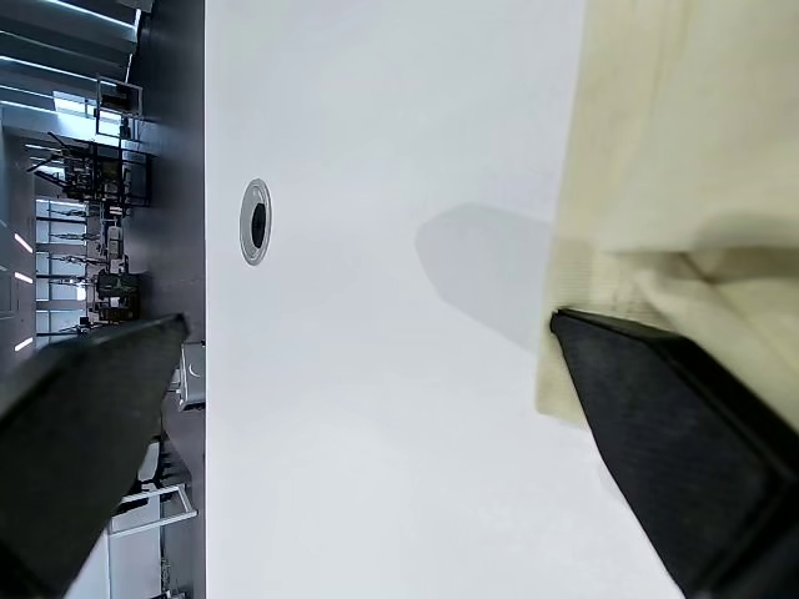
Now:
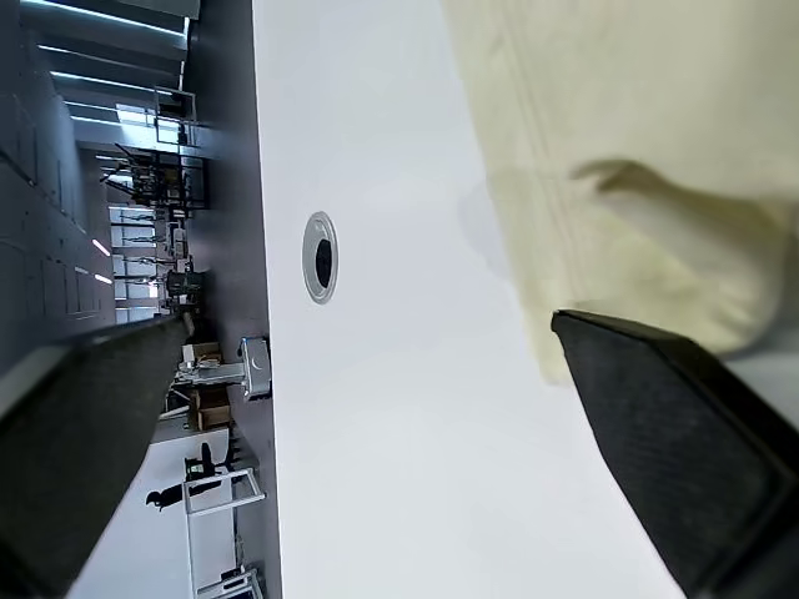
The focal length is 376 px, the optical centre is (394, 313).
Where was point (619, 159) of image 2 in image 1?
moved
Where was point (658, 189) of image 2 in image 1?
moved
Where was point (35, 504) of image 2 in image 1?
on the gripper
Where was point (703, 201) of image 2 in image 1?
moved
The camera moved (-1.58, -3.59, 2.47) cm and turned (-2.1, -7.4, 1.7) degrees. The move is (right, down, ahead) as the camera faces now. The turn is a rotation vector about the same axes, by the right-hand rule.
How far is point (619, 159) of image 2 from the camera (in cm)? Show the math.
Match in image 1: it moved, so can't triangulate
Estimated depth ≈ 8.0 cm
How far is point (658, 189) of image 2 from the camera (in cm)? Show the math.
Match in image 1: it moved, so can't triangulate
Estimated depth ≈ 7.4 cm
